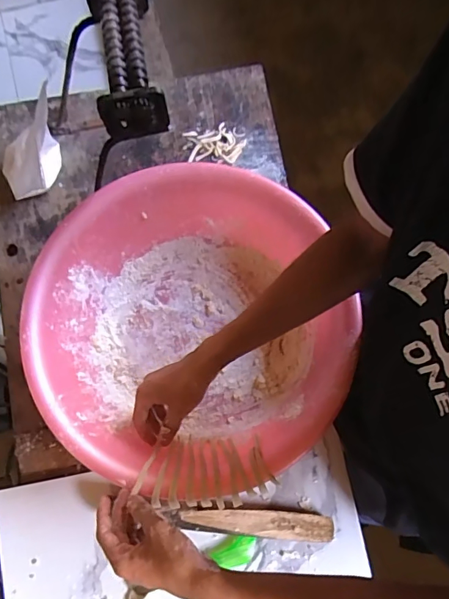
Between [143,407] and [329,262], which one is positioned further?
[143,407]

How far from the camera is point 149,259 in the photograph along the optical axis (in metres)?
0.704

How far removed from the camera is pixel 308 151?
5.509 feet

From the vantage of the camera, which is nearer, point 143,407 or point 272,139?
point 143,407

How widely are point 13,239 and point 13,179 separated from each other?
0.298ft

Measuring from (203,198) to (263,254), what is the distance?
0.393ft

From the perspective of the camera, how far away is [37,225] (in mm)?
749

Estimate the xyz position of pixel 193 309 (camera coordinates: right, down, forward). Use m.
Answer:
(-0.046, 0.018, 0.683)

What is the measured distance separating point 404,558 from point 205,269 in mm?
570

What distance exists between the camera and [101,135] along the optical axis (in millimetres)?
800

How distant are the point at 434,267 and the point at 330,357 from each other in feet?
0.784

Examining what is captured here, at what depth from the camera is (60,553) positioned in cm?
59.1

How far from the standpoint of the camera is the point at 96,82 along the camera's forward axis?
194.9 cm

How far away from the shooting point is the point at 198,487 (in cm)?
51.2

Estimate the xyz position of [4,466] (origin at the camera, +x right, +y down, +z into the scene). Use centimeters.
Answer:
(-43.9, 33.5, 88.0)

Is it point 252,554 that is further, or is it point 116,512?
point 252,554

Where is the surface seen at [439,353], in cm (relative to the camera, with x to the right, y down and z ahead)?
(17.8, 4.5, 36.4)

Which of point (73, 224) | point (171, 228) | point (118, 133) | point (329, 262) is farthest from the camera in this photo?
point (171, 228)

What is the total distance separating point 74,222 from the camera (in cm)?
60.0

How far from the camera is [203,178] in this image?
24.84 inches

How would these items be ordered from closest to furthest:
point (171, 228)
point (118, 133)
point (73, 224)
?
point (118, 133)
point (73, 224)
point (171, 228)

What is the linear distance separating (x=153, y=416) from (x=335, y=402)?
0.243m

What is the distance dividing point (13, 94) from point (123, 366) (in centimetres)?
176.6
